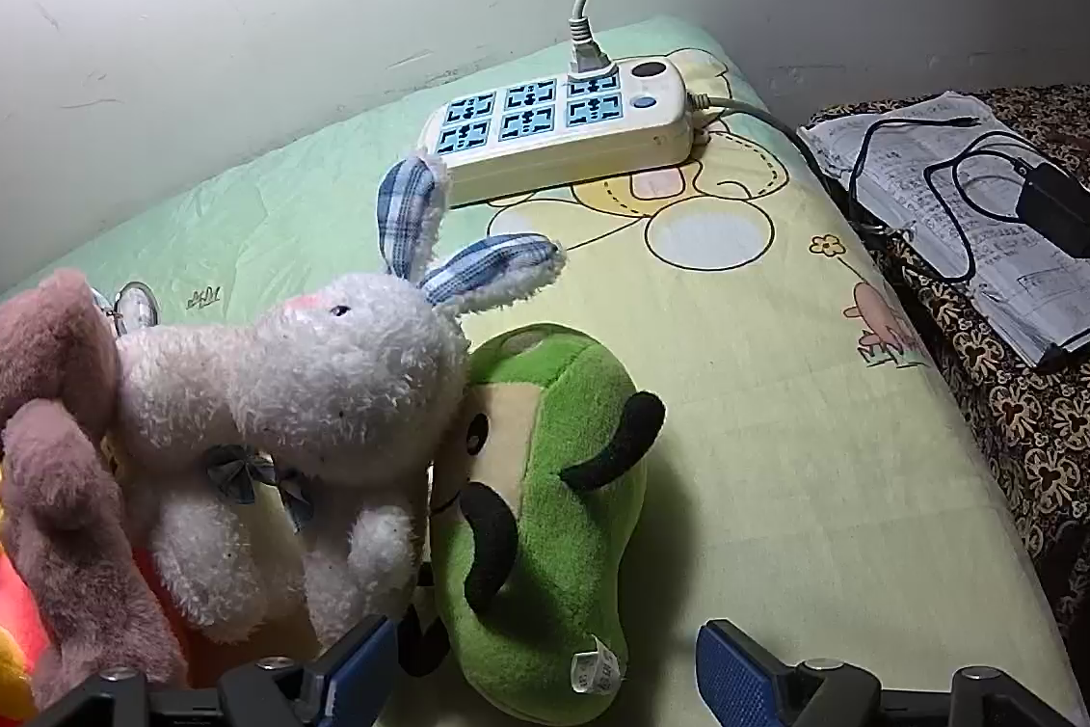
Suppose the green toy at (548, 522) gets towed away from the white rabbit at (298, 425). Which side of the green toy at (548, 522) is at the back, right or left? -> left
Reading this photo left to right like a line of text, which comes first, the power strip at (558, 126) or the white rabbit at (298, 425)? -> the white rabbit
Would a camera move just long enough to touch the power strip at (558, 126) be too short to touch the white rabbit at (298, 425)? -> no
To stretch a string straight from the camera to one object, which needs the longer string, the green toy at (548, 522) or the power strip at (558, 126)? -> the power strip
